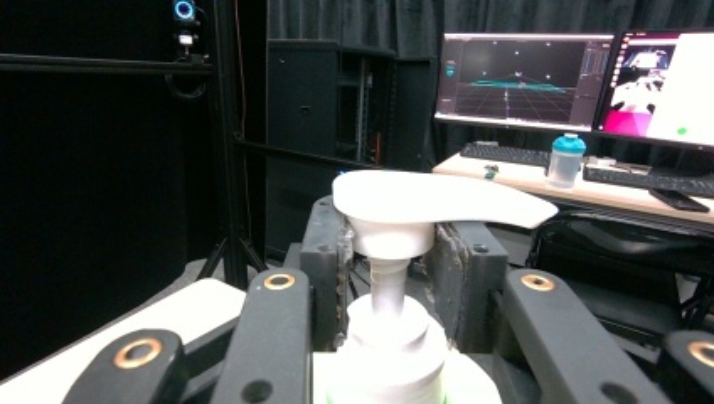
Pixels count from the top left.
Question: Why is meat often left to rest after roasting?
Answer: So it keeps more of its juices when cut

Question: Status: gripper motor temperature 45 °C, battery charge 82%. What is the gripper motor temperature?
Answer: 45 °C

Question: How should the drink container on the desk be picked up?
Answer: Grip it around the body and keep it upright

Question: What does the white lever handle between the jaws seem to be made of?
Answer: It seems to be made of smooth white plastic.

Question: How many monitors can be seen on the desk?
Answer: Two monitors

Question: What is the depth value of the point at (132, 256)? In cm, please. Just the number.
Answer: 143

